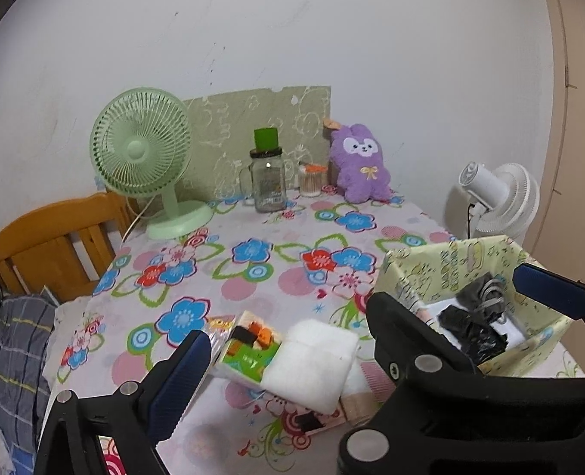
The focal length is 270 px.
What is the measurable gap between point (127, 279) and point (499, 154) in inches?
48.07

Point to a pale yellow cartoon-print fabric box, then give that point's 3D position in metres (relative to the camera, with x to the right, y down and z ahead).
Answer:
(451, 256), at (0.180, 0.019, 0.262)

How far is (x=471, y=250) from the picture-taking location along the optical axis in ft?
0.865

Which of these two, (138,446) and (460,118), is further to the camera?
(460,118)

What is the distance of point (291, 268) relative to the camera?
0.408 m

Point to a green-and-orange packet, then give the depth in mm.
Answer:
(251, 346), 240 mm

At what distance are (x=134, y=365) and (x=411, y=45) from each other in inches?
36.96

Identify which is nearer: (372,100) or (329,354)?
(329,354)

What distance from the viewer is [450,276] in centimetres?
27.3

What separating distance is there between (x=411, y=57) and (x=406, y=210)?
46.9 cm

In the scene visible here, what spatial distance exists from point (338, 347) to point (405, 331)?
173mm

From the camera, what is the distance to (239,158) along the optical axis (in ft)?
2.185

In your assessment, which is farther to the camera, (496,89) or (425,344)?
(496,89)

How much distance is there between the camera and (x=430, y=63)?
1.929ft

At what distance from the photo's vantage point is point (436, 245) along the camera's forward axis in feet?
0.845

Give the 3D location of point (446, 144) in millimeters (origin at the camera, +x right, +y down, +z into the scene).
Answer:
(495, -318, 726)

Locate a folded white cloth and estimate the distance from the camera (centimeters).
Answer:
[313,362], 21.7 centimeters

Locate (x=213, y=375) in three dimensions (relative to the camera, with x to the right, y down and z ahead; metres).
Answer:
(-0.088, 0.147, 0.249)

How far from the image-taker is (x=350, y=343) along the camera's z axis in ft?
0.778

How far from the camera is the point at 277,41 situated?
0.529 metres
